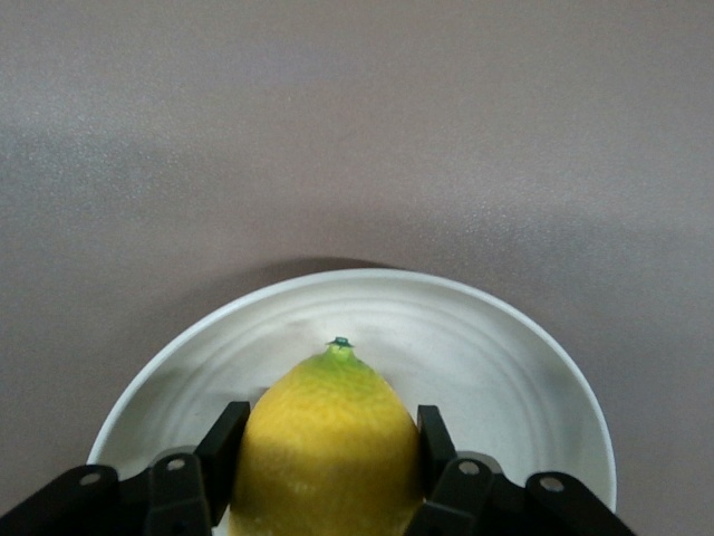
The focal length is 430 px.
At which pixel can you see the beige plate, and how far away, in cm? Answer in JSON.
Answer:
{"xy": [502, 357], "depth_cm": 16.3}

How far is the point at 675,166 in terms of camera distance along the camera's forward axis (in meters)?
0.175

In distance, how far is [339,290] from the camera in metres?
0.150

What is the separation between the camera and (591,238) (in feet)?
0.576

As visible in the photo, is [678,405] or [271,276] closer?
[271,276]

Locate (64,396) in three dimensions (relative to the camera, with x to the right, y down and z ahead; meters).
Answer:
(-0.112, 0.047, 0.162)

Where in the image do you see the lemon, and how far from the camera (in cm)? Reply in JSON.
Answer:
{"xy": [326, 441], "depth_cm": 11.9}

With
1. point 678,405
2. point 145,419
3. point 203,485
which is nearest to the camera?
point 203,485

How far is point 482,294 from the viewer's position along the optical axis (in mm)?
147

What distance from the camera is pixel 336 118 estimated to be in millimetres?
157

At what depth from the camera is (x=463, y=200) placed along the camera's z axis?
16.7 centimetres

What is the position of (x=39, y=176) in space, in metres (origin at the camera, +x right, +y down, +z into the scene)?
(-0.111, -0.033, 0.149)

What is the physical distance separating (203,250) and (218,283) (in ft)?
0.043

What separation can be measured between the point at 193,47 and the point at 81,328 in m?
0.109

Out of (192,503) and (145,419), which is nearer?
(192,503)

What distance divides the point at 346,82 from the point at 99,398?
150 mm

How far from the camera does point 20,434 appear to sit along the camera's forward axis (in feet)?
0.533

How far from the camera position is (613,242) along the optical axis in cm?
17.7

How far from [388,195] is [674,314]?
0.136 meters
